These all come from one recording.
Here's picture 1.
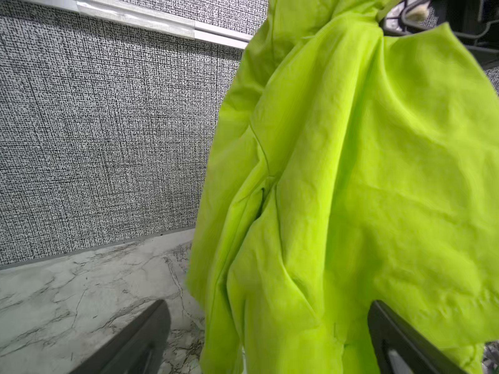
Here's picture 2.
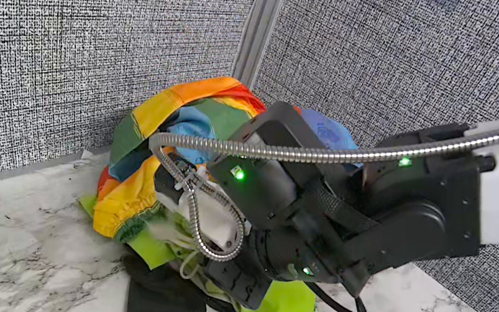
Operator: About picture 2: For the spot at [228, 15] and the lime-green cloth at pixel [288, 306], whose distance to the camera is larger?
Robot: spot at [228, 15]
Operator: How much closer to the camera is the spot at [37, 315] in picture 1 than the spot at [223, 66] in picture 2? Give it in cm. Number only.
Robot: 48.9
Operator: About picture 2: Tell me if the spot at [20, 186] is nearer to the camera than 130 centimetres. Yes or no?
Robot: Yes.
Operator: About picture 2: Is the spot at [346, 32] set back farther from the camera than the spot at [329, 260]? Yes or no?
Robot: Yes.
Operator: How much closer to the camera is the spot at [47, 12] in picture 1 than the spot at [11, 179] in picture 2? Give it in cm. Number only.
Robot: 12.5
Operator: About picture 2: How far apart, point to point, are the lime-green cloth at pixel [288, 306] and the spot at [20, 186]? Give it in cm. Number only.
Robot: 36.7
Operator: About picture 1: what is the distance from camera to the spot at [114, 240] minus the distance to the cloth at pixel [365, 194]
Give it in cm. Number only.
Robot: 43.7
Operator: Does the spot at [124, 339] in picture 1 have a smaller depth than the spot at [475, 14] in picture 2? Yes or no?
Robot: Yes.
